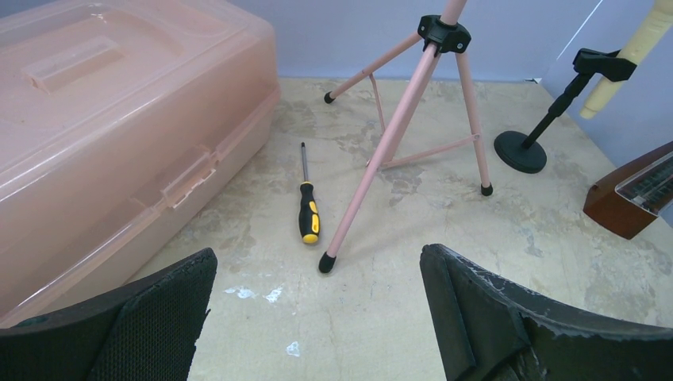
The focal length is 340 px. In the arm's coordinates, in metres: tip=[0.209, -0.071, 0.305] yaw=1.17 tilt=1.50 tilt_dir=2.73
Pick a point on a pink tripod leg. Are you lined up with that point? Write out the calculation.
Pink tripod leg: pixel (409, 99)
Where the gripper would land if lowered vertically: (281, 379)
Gap right in the image ≈ 0.105 m
Gap up in the image ≈ 0.255 m
Image right, in the arm's axes = (cos(yaw), sin(yaw)) = (cos(1.17), sin(1.17)) = (0.390, 0.921)
Image up, in the arm's axes = (-sin(yaw), cos(yaw)) = (-0.921, 0.390)
Move = gap right · image right + gap up · image up = 0.105 · (0.390, 0.921) + 0.255 · (-0.921, 0.390) = (-0.194, 0.196) m
Target = tip + move = (0.209, -0.071) + (-0.194, 0.196) = (0.015, 0.125) m
Distance to move = √((-0.194)² + 0.196²) = 0.276 m
Lined up (within 0.02 m)? 0.276 ≥ 0.02, so no
